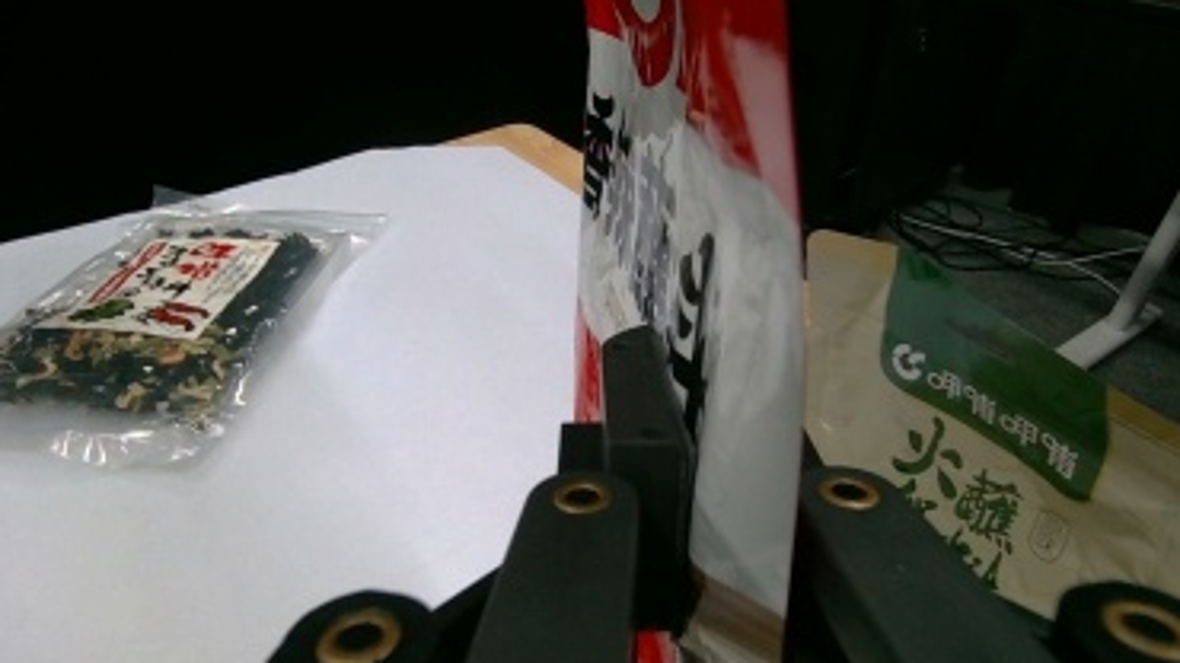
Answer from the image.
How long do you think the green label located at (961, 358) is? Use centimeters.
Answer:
7 centimetres
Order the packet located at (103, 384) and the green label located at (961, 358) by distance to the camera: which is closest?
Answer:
The green label
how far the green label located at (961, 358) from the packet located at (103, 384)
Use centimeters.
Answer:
43 centimetres
